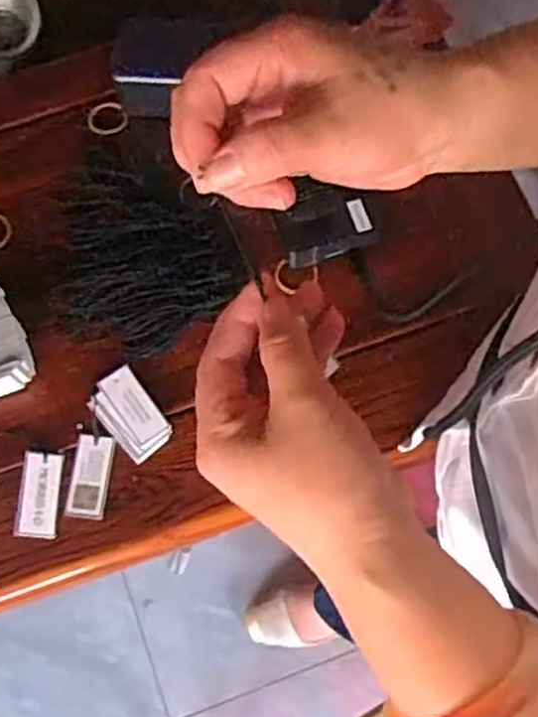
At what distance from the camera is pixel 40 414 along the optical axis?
0.56m

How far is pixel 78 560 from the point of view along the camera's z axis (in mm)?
521

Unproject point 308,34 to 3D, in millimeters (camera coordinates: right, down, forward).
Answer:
(15, -123, 300)

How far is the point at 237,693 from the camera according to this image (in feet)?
3.87

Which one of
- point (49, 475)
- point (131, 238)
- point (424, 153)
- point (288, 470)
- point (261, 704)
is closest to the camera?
point (288, 470)

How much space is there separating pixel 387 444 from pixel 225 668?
0.80m

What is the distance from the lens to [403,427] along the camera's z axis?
54.4 cm

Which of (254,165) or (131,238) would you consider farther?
(131,238)

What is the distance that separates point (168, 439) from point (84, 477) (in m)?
0.06

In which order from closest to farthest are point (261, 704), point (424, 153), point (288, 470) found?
point (288, 470), point (424, 153), point (261, 704)

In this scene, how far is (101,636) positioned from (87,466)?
0.82 meters

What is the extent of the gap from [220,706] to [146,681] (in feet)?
0.43

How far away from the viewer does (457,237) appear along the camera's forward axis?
57.1 cm

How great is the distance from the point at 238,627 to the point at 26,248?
82.0 centimetres

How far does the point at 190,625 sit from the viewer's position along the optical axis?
1231 millimetres

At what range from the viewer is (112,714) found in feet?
3.98

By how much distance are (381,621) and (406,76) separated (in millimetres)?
203

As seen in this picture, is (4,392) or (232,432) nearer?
(232,432)

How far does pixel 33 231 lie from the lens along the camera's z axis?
600mm

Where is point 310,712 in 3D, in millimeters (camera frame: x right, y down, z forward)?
(62, 541, 1152)

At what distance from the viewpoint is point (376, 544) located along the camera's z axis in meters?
0.27

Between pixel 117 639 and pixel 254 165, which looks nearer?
pixel 254 165

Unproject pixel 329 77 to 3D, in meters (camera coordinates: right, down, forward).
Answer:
(0.023, -0.106, 0.299)
